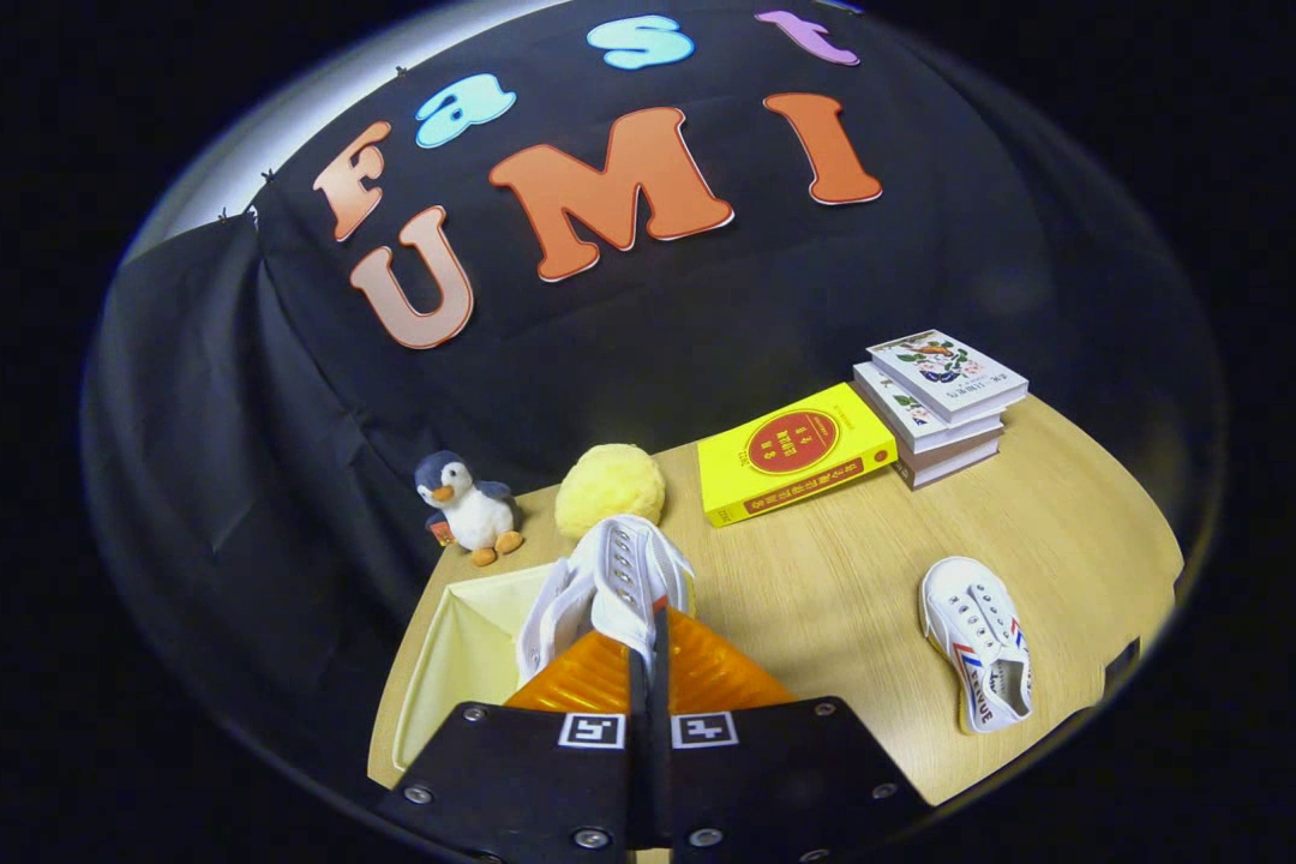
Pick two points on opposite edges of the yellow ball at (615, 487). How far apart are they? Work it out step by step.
Actual size ≈ 15.0 cm
Opposite edges: (555, 502), (662, 476)
Apparent size = √((662 − 555)² + (502 − 476)²) = 110 px
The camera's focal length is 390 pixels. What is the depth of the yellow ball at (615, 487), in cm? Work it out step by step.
Depth = focal length × actual size ÷ apparent size = 390 × 15.0 ÷ 110 = 53.2 cm
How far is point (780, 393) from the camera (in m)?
0.731
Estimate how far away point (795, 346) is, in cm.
67.9
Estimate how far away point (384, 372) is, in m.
0.794
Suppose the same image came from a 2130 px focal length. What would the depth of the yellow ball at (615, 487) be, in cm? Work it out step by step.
Depth = focal length × actual size ÷ apparent size = 2130 × 15.0 ÷ 110 = 290.5 cm
